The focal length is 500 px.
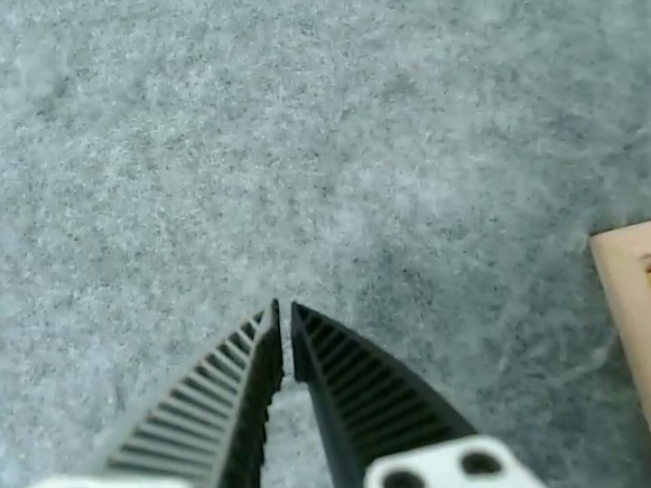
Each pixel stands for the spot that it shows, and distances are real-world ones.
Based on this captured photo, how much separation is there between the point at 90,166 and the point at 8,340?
0.070m

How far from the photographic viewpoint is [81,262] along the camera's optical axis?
0.613 ft

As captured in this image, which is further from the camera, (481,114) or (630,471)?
(481,114)

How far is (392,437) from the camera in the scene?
0.082m

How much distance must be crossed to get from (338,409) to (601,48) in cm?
14.1

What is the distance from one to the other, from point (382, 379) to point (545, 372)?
2.91 inches

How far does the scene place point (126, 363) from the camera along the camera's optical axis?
17.6 cm

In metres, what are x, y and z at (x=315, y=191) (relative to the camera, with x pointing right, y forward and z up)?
(-0.003, 0.172, 0.018)

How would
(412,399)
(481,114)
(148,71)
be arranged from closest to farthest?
(412,399) < (481,114) < (148,71)

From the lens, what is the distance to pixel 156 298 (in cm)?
17.8

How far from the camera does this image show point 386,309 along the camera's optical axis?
0.160 metres

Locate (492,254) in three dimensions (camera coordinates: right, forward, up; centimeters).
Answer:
(5.2, 15.5, -0.3)

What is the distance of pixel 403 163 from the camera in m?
0.167

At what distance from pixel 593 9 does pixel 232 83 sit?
0.123m

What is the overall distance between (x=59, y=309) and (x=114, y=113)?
0.075 meters

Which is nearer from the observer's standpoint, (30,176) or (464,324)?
(464,324)

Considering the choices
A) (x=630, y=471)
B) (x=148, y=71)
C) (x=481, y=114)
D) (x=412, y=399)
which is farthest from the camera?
(x=148, y=71)

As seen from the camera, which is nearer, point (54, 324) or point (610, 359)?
point (610, 359)

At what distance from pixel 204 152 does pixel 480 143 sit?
0.096m

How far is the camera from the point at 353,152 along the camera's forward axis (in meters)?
0.172

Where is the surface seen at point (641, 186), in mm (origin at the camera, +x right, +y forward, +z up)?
(94, 149, 17)

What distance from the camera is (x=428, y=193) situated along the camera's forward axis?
0.536 feet

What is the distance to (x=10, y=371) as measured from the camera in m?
0.185
